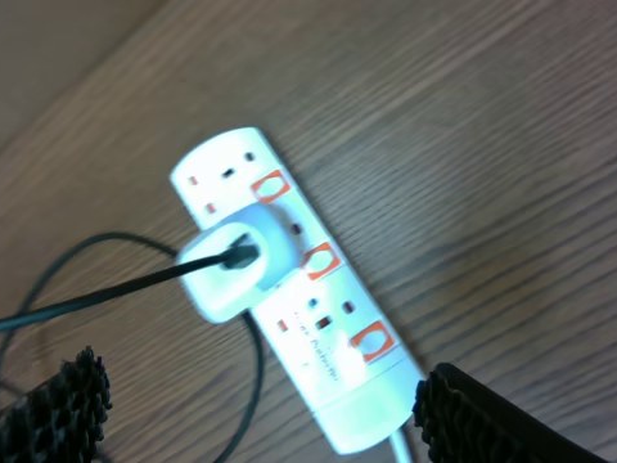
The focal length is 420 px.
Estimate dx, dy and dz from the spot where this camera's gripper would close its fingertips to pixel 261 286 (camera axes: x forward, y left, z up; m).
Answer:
(0.132, 0.018, 0.005)

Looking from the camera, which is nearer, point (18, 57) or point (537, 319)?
point (537, 319)

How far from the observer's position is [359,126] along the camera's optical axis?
0.896 feet

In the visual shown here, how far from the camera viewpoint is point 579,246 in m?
0.24

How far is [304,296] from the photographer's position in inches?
9.84

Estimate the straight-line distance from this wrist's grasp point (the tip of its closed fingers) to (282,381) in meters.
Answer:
0.20

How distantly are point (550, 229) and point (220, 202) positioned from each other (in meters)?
0.20

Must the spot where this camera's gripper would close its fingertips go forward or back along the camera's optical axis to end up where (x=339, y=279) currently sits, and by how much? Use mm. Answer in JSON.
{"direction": "forward", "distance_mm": 155}

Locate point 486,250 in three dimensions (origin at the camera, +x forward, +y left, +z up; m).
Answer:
(0.253, -0.104, -0.011)

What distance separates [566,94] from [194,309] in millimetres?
268

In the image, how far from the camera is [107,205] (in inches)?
12.39

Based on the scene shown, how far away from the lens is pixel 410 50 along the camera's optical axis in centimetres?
26.7

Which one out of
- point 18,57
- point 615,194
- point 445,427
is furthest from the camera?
point 18,57

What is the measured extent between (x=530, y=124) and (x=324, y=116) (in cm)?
12.2

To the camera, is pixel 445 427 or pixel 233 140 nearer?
pixel 445 427

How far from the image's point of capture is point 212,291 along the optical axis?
0.23 metres

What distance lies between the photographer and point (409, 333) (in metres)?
0.26

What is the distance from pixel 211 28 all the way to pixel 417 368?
269 millimetres

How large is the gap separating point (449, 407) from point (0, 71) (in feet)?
1.11

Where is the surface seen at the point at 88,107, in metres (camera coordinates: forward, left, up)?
(0.322, 0.178, 0.100)

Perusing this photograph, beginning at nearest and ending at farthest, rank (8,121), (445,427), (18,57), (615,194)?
(445,427) → (615,194) → (18,57) → (8,121)

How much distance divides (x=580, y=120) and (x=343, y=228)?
146 millimetres

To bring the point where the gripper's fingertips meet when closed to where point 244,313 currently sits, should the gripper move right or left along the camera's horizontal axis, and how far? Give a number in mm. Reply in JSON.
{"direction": "left", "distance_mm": 36}

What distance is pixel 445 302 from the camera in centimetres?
25.7

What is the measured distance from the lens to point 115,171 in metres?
0.31

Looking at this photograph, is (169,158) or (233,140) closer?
(233,140)

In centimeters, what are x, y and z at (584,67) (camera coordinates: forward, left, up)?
(24.5, -15.4, 9.2)
